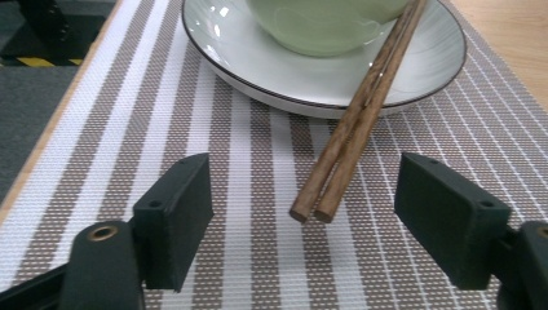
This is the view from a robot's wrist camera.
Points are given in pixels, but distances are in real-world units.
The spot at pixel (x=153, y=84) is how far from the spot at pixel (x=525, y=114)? 242 mm
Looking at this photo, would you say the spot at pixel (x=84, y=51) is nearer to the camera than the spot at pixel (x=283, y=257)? No
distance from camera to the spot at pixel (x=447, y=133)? 168 mm
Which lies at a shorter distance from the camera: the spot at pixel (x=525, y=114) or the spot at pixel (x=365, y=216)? The spot at pixel (x=365, y=216)
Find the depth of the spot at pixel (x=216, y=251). 118 mm
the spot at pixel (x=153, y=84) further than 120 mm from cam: Yes
